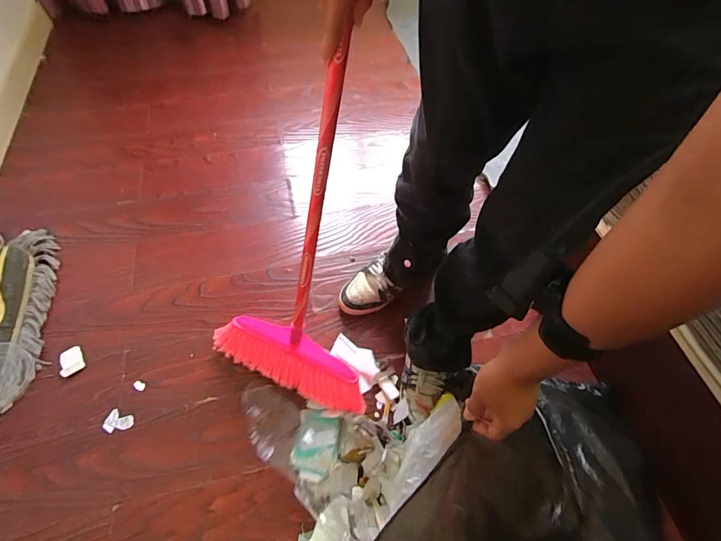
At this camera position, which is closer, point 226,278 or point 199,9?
point 226,278

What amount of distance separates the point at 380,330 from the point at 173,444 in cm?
46.4

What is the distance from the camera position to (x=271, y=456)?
2.318 feet

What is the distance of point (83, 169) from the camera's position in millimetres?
1066

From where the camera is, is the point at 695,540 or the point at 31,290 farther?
the point at 31,290

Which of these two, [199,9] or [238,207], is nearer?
[238,207]

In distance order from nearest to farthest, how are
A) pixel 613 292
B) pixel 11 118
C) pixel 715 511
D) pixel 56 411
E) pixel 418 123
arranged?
pixel 613 292, pixel 418 123, pixel 715 511, pixel 56 411, pixel 11 118

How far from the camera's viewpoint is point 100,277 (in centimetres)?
88.4

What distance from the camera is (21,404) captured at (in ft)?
2.408

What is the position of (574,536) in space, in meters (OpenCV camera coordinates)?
(0.309, 0.384, 0.541)

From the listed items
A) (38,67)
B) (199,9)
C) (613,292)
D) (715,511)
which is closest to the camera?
(613,292)

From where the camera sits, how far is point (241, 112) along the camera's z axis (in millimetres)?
1209

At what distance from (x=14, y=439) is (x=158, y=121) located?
3.048 ft

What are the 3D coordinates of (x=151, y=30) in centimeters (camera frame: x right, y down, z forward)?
(-80.1, -91.9, 143.6)

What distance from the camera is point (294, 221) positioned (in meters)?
0.998

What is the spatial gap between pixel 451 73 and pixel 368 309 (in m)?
0.541

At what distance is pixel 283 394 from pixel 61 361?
1.487ft

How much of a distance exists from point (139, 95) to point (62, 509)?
1203mm

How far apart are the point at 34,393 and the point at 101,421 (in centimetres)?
15.5

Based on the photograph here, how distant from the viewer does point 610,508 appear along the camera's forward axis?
57.2 cm

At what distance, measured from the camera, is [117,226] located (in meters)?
0.959

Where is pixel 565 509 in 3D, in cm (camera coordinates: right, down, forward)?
(29.0, 34.0, 53.2)

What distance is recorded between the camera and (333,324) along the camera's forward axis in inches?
33.85
